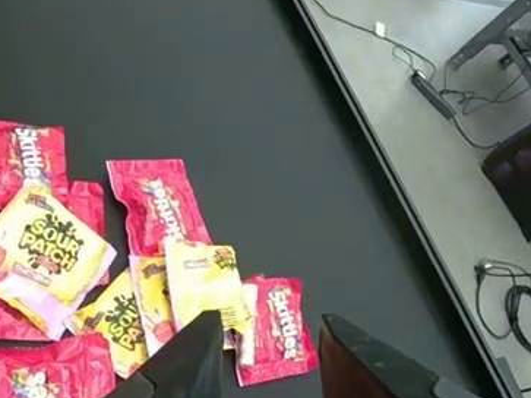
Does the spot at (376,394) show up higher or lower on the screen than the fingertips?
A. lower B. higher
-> A.
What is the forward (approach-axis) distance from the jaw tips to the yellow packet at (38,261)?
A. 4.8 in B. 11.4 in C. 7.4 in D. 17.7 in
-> C.
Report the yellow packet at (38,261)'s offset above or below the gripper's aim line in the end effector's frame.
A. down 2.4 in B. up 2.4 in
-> A.
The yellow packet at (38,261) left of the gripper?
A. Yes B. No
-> A.
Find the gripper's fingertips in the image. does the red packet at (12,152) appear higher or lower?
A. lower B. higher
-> B.
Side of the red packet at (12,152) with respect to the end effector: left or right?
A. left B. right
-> A.
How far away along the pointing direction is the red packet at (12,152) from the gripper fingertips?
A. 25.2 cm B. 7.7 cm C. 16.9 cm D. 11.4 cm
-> A.
